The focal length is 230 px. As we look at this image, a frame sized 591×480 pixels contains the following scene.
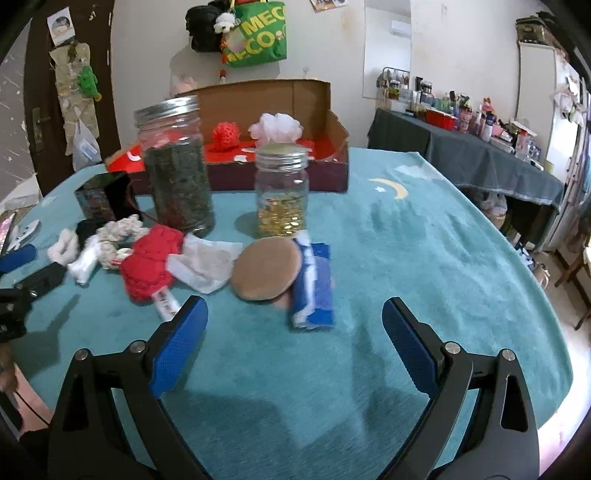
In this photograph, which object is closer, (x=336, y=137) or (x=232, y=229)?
(x=232, y=229)

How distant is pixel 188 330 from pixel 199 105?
508 millimetres

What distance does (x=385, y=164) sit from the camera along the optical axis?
0.380 meters

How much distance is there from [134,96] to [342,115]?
1463 mm

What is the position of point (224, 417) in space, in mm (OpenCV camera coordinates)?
(-35, 93, 85)

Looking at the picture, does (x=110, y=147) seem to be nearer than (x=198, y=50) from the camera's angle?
No

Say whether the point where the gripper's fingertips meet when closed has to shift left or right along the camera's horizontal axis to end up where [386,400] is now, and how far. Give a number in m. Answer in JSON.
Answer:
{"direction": "right", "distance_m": 0.049}

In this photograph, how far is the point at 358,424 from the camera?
3.21 inches

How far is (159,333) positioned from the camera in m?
0.073

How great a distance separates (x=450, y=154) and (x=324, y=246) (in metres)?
0.771

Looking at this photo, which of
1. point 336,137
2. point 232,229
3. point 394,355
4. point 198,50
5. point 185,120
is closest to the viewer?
point 394,355

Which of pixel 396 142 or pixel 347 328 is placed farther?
pixel 396 142

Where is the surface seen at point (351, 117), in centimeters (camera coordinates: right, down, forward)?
(34.6, -70.8, 121.0)

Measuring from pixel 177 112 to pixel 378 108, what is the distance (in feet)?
4.313

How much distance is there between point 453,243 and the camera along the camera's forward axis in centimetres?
19.4

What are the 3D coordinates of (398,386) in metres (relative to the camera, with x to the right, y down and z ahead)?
(0.058, 0.084, 0.096)

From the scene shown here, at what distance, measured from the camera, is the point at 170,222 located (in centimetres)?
18.5

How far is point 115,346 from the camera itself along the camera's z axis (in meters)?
0.106

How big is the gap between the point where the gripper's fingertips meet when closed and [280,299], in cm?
2.4

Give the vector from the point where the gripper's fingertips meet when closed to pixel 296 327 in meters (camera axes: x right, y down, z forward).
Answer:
(0.001, 0.020, 0.004)

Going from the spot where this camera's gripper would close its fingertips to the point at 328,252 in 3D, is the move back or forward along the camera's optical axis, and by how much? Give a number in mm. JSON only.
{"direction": "forward", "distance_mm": 46}

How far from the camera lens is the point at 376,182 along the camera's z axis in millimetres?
309

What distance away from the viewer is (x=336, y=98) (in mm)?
1145

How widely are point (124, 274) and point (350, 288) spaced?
6.56 inches

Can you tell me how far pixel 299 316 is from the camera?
0.408 ft

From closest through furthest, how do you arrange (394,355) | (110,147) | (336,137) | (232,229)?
(394,355), (232,229), (336,137), (110,147)

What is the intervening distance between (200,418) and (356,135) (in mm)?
1459
